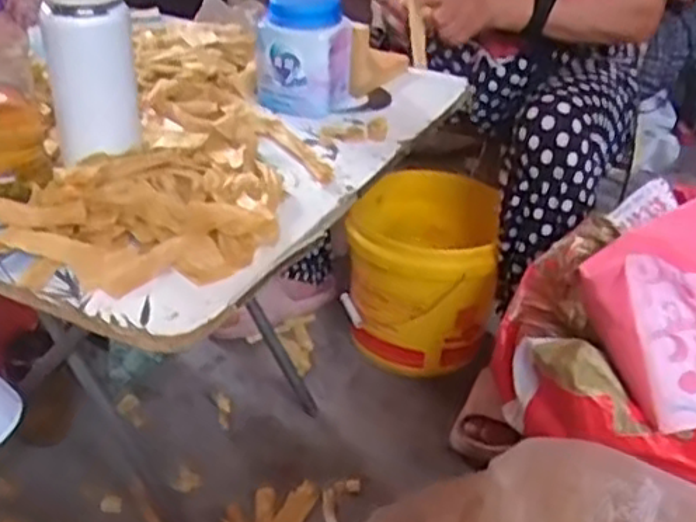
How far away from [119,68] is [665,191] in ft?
1.999

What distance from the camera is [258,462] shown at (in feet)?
3.726

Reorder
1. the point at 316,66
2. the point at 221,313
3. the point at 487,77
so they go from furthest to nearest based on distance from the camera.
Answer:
the point at 487,77
the point at 316,66
the point at 221,313

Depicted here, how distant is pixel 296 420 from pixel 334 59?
21.68 inches

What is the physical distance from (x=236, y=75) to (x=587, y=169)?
443 mm

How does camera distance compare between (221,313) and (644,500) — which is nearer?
(221,313)

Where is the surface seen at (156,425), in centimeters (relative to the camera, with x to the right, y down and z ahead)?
(-26.7, 23.0, 113.9)

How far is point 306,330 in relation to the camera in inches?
54.15

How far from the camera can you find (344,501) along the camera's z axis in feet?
3.546

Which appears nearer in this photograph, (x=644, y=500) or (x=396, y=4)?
(x=644, y=500)

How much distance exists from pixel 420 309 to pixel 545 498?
1.678ft

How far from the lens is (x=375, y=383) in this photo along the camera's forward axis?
127.8 cm

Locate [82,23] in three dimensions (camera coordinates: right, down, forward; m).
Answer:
(-0.212, -0.189, 0.655)

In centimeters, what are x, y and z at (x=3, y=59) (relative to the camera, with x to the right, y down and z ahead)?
(-29.0, -17.0, 69.0)

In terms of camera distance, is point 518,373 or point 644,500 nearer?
point 644,500

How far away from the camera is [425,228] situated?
1.329 meters

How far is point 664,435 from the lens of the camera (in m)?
0.789

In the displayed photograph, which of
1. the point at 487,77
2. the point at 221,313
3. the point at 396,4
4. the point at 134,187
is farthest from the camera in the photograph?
the point at 487,77

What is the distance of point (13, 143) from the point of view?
2.345ft

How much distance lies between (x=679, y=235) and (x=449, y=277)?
0.330m

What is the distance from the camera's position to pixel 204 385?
1.214 metres

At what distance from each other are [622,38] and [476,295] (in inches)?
16.05

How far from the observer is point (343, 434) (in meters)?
1.175
